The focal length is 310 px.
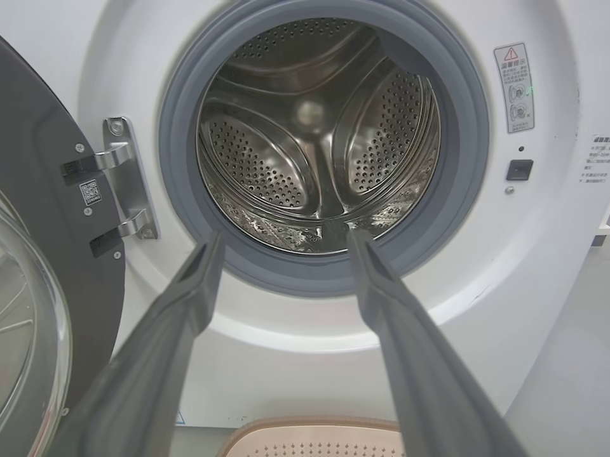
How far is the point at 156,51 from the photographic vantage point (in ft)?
0.916

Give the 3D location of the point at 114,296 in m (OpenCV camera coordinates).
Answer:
(-0.202, 0.072, 0.323)

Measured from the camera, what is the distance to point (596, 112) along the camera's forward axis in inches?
11.07

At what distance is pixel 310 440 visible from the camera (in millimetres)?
453

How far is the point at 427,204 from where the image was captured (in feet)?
1.272

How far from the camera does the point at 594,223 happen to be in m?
0.338

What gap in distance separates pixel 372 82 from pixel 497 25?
40.5cm

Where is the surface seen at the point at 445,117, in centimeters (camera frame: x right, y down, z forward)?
(14.6, -11.7, 32.8)

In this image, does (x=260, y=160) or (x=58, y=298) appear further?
(x=260, y=160)

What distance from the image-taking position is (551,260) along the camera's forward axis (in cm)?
36.2

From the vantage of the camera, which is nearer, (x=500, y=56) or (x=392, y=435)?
(x=500, y=56)

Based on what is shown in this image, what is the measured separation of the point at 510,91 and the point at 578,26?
0.218 ft

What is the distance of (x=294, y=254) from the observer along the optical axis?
46.0 centimetres

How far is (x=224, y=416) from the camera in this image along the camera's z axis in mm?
528

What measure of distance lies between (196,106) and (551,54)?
33.0cm

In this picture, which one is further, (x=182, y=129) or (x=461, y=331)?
(x=461, y=331)

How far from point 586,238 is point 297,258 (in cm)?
34.5

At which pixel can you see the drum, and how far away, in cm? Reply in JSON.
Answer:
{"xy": [320, 139], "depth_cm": 69.7}
